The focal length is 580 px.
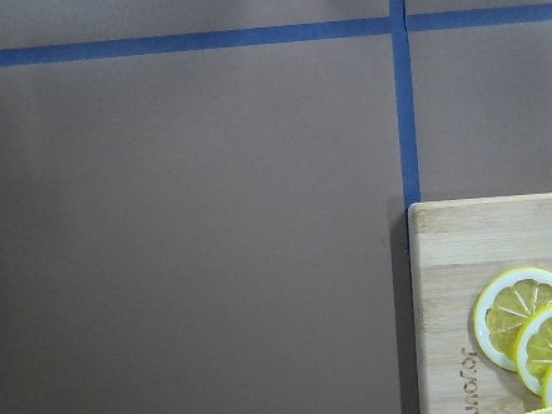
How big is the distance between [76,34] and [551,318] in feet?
1.030

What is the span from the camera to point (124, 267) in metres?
0.346

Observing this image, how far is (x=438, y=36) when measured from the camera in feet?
1.115

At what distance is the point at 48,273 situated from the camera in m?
0.348

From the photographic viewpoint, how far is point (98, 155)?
347 mm

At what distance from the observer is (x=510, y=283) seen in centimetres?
31.7

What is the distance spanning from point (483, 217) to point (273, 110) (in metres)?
0.135

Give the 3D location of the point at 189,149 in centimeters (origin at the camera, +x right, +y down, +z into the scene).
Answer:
(-5.1, -3.4, 34.5)

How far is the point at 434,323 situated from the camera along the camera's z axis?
0.322m

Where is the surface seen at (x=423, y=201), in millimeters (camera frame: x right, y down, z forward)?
(87, -3, 339)

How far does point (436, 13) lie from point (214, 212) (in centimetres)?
17.5

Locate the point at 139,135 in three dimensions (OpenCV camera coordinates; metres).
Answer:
(-0.080, -0.042, 0.347)

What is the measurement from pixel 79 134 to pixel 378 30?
18.6 cm

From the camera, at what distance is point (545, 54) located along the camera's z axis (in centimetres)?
33.7

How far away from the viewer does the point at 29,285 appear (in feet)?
1.142

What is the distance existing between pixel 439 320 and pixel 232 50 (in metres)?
0.196

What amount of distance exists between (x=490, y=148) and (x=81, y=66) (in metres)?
0.244

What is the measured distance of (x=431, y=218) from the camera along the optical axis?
324 millimetres
